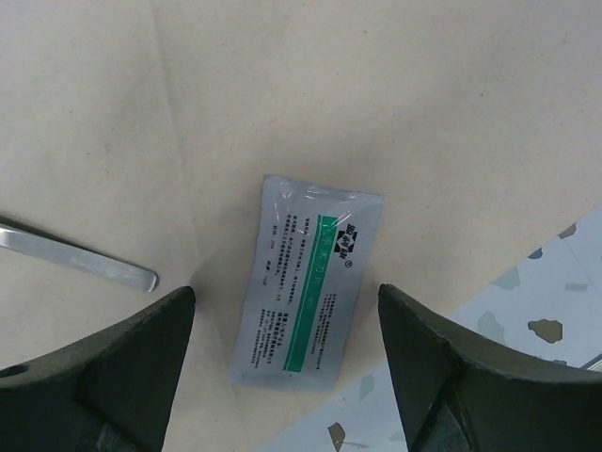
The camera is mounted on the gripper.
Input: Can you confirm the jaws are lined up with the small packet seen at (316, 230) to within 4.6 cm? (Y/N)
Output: Y
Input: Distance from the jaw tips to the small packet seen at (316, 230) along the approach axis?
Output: about 17 mm
